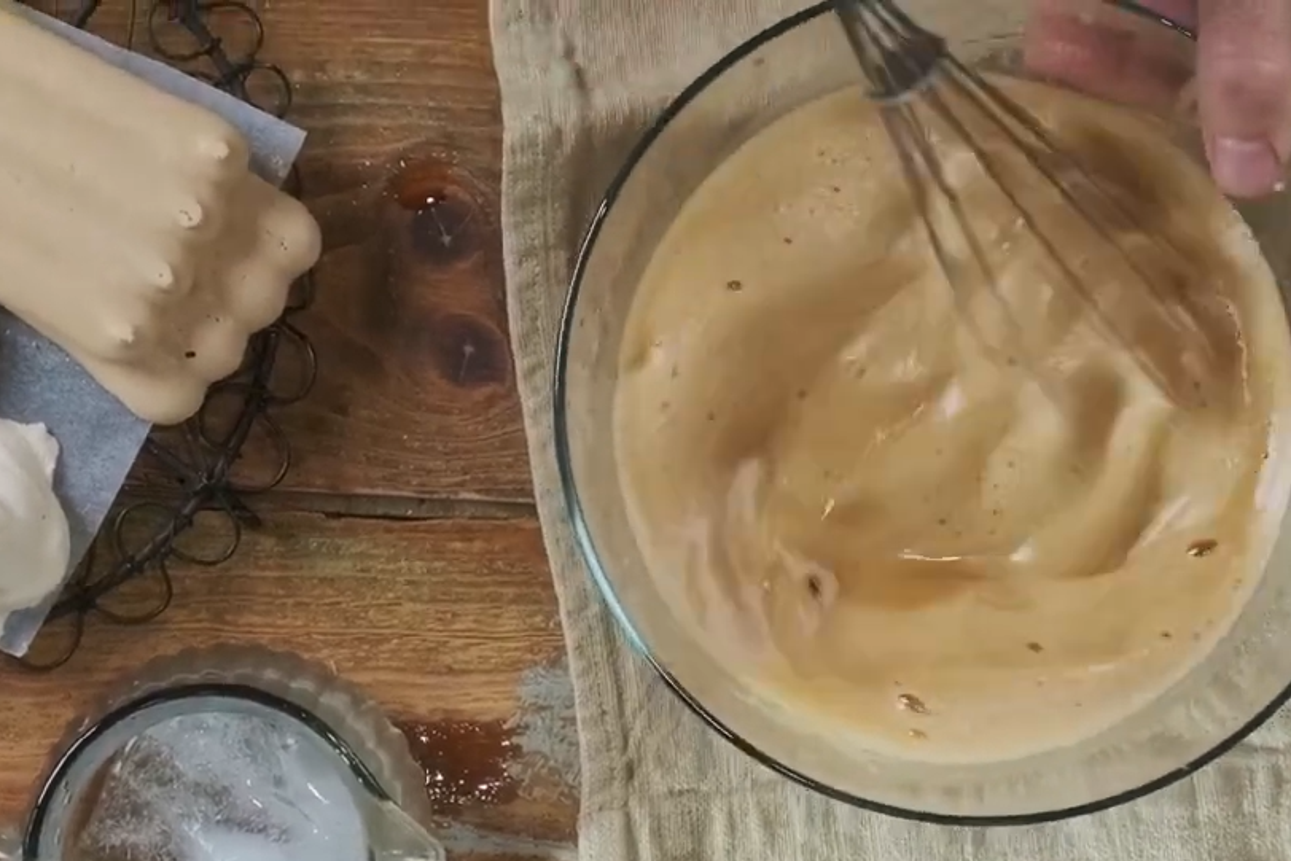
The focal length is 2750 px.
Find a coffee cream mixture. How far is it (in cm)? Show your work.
Position in the image: (952, 444)
Edge pixels: (623, 382), (1282, 498)
Apparent size = √((1282 - 623)² + (498 - 382)²) = 669 px
Physical size ≈ 17.9 cm
Depth = focal length × physical size / apparent size = 2750 × 17.9 / 669 = 73.6 cm
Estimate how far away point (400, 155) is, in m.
0.792
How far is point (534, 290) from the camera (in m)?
0.778
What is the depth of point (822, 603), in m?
0.734
